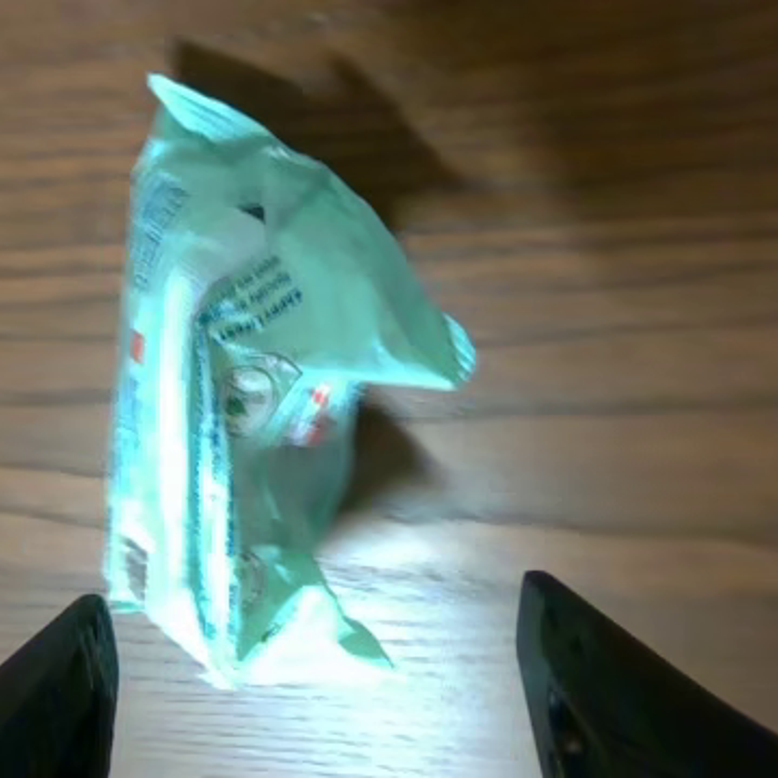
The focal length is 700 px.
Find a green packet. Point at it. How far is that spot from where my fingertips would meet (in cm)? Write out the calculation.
Where the fingertips would meet: pixel (294, 643), depth ~ 9.5 cm
Green packet: pixel (282, 314), depth ~ 11.4 cm
Forward = object depth - fingertip depth = 11.4 - 9.5 = 1.9 cm
Right of the fingertips ~ -0.2 cm
Down from the fingertips ~ -4.6 cm
Total distance = sqrt(forward**2 + right**2 + down**2) = sqrt(1.9**2 + (-0.2)**2 + (-4.6)**2) = 5.0 cm
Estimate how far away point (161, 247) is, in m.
0.114
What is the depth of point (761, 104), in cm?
12.7
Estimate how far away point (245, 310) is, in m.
0.113
